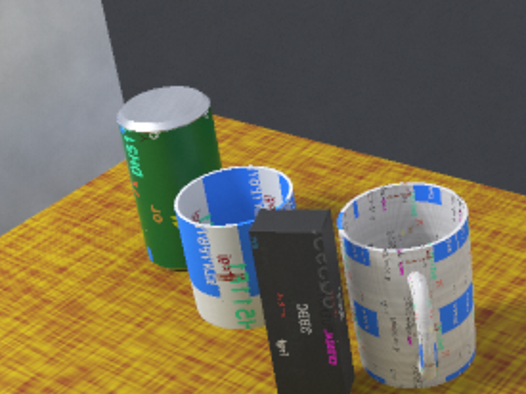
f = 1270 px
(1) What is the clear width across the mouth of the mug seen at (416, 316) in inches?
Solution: 3 in.
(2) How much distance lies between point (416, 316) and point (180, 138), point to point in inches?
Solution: 9 in.
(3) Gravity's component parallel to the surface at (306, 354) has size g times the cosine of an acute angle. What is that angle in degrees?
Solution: 0 deg.
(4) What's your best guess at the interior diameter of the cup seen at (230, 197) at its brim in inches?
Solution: 3 in.
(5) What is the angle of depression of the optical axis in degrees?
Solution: 30 deg.
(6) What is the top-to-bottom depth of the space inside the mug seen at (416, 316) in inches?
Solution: 4 in.
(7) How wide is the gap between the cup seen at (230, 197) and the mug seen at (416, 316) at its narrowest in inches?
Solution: 2 in.
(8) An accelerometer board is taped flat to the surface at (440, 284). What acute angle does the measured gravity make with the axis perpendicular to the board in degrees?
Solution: 89 deg.
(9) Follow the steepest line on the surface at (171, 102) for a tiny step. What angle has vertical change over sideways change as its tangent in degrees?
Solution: 0 deg.
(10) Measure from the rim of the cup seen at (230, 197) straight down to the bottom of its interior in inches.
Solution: 3 in.
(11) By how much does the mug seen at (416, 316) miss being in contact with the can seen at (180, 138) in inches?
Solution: 6 in.
